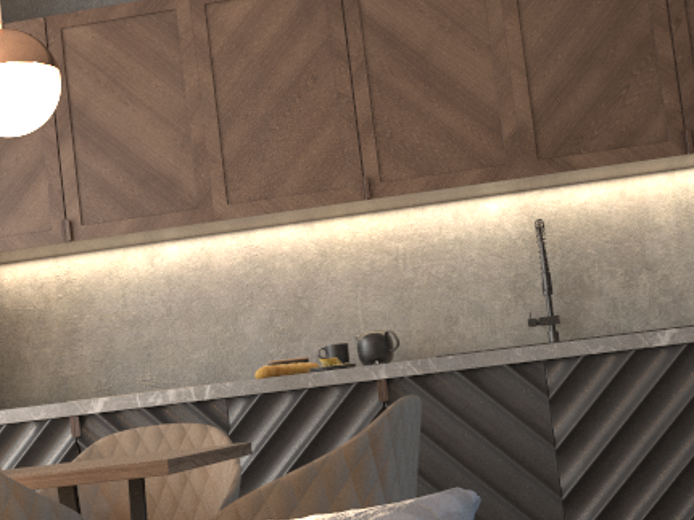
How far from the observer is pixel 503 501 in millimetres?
4752

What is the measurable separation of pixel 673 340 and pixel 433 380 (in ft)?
2.62

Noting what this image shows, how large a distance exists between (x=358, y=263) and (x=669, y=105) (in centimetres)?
129

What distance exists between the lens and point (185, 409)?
16.2 ft

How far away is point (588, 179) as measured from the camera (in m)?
5.32

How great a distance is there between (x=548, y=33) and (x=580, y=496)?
5.36 ft

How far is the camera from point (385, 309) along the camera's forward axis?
17.9 feet

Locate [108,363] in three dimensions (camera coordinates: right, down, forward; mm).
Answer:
(-945, 409, 5586)

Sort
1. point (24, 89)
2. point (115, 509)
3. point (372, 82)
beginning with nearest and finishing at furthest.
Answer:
point (24, 89) < point (115, 509) < point (372, 82)

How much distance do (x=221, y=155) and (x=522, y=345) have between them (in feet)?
4.37

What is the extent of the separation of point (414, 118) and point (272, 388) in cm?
111

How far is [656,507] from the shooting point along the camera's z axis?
4691 mm

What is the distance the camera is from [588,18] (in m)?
5.09

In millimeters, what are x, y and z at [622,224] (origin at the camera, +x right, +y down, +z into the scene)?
(1023, -130, 5359)

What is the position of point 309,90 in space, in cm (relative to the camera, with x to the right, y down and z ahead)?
(-14, -62, 521)

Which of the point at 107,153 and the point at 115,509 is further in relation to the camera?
the point at 107,153

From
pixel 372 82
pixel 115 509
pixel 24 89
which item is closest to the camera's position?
pixel 24 89

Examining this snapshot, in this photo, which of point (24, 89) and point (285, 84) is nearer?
point (24, 89)

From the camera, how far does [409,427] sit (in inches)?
112

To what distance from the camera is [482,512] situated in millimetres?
4783

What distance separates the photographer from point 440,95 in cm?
514

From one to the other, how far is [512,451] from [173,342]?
58.8 inches

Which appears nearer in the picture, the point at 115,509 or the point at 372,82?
the point at 115,509
